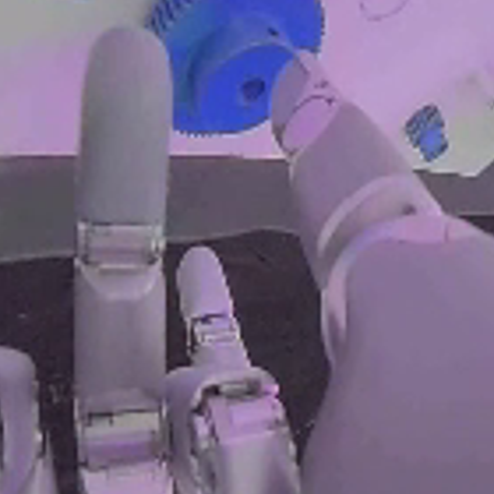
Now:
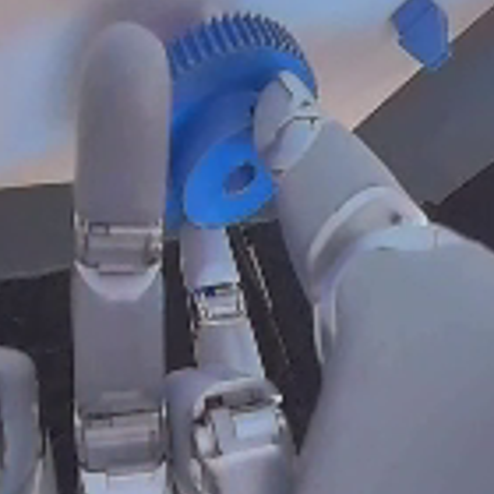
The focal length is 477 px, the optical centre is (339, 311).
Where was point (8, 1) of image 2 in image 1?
[414, 52]
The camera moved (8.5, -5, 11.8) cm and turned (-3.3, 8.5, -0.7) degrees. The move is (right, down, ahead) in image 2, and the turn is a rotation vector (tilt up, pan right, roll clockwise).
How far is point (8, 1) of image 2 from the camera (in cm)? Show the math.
In image 1: (414, 52)
Lens distortion: too large to triangulate
Estimated depth ≈ 9.0 cm
